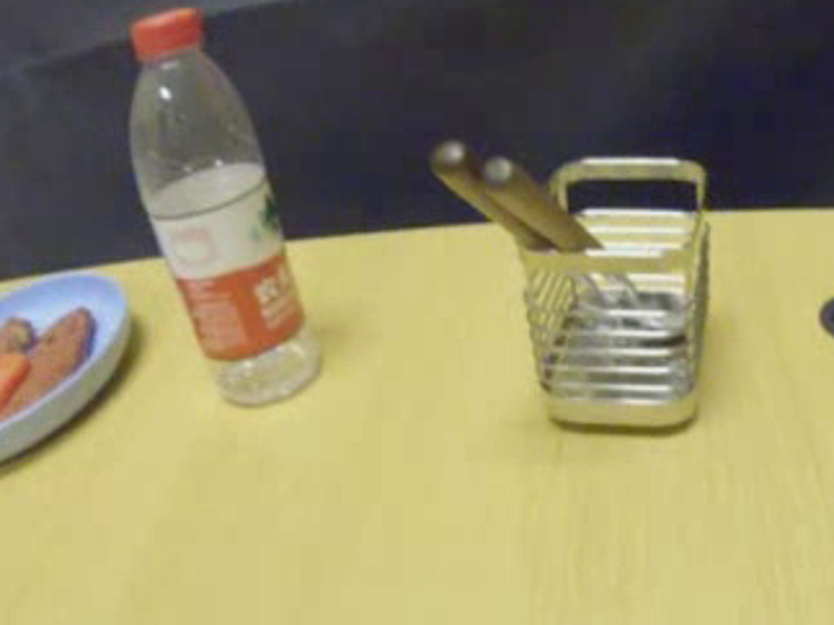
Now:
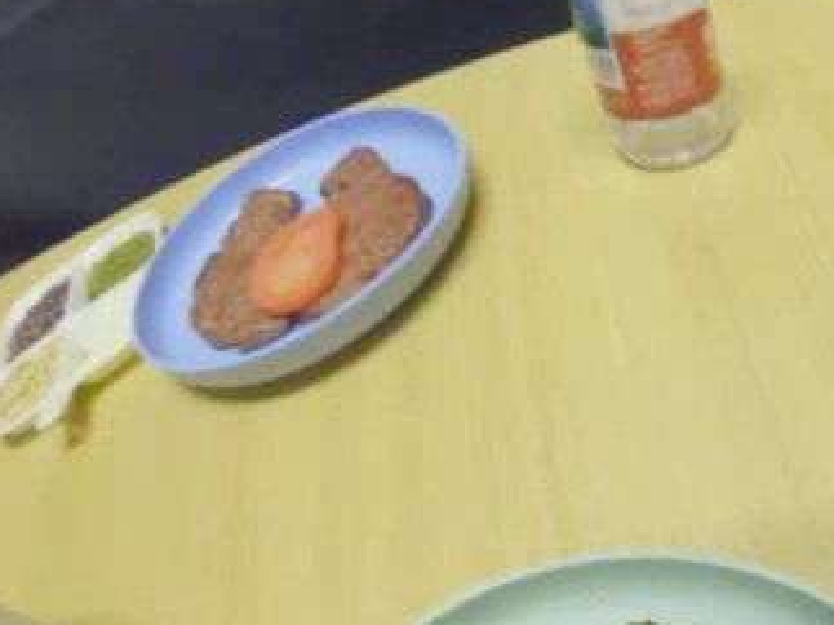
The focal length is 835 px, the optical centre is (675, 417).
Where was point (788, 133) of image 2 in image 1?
[345, 393]
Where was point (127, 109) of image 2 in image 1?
[10, 197]
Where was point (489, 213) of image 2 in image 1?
[114, 398]
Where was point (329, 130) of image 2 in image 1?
[74, 283]
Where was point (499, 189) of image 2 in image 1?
[134, 379]
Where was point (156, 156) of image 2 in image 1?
[20, 246]
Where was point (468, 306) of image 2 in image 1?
[49, 472]
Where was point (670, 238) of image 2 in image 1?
[189, 464]
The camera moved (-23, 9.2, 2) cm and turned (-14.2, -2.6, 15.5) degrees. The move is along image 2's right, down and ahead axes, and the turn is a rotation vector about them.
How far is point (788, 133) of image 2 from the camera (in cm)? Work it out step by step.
Same point in image 1: (345, 393)
Lens distortion: too large to triangulate
Estimated depth ~ 41.5 cm
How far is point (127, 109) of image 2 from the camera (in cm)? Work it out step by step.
Same point in image 1: (10, 197)
Lens distortion: too large to triangulate
Estimated depth ~ 55.5 cm
